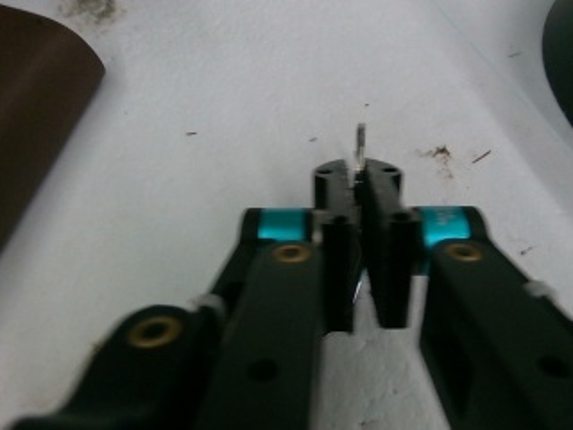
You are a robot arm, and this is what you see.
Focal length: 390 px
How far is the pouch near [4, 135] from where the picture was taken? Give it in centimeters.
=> 12.0 centimeters
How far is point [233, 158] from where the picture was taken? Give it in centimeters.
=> 13.5 centimeters
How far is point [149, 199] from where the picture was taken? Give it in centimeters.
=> 13.1 centimeters
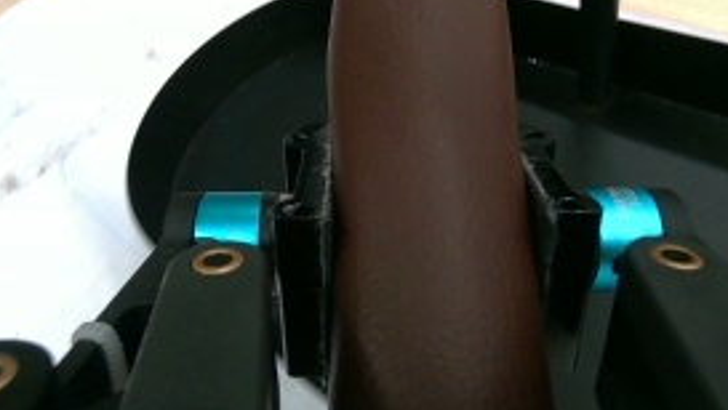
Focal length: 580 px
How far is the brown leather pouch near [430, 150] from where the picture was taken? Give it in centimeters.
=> 9.2 centimeters
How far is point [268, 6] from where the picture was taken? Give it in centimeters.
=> 25.7 centimeters
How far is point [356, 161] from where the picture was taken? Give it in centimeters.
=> 9.5 centimeters
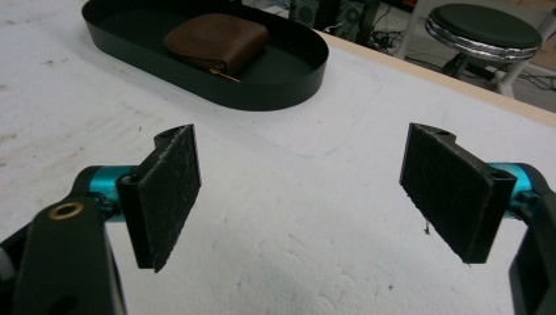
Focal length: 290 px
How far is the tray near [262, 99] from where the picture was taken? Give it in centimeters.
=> 25.6 centimeters
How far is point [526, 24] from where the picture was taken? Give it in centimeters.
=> 86.6 centimeters
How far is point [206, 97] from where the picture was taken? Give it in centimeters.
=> 27.0 centimeters
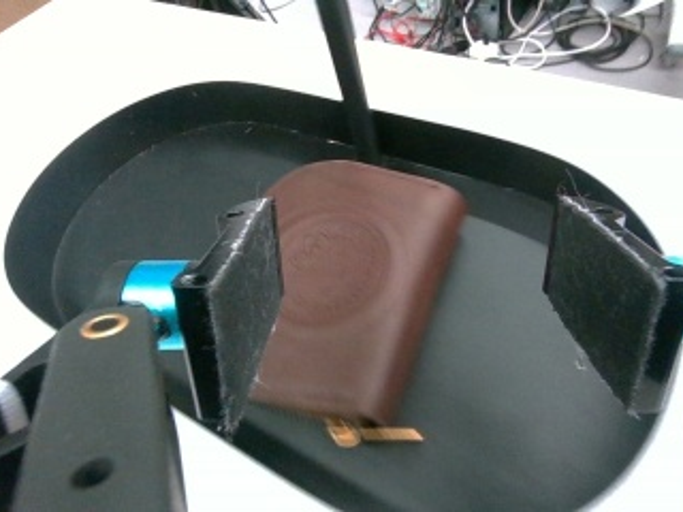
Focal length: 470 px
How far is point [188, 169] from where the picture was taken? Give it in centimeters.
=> 27.1 centimeters
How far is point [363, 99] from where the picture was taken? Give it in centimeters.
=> 20.0 centimeters
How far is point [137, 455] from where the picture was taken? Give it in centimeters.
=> 5.1 centimeters
